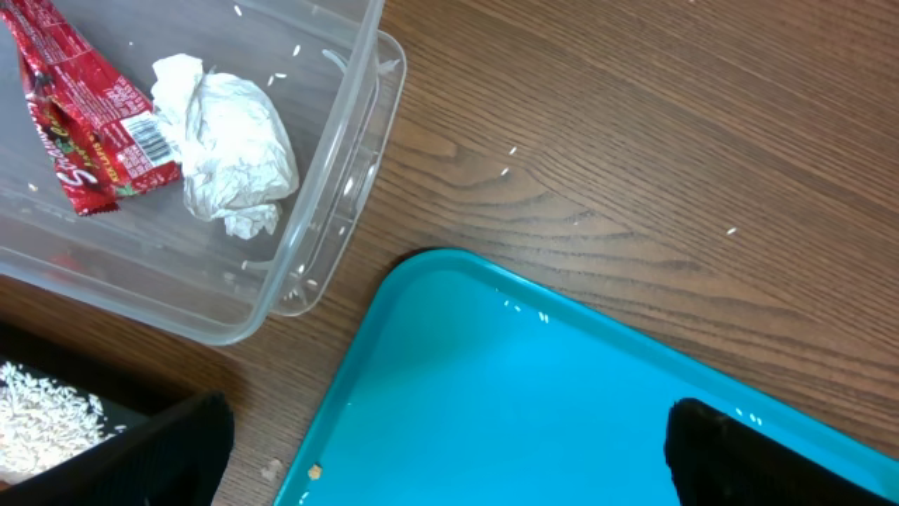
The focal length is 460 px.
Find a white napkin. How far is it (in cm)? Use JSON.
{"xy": [232, 141], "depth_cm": 25.2}
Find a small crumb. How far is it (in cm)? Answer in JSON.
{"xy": [316, 472], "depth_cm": 30.3}
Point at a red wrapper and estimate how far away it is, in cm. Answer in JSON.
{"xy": [77, 118], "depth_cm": 23.3}
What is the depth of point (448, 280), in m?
0.303
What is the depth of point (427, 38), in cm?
30.0
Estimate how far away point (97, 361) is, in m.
0.298
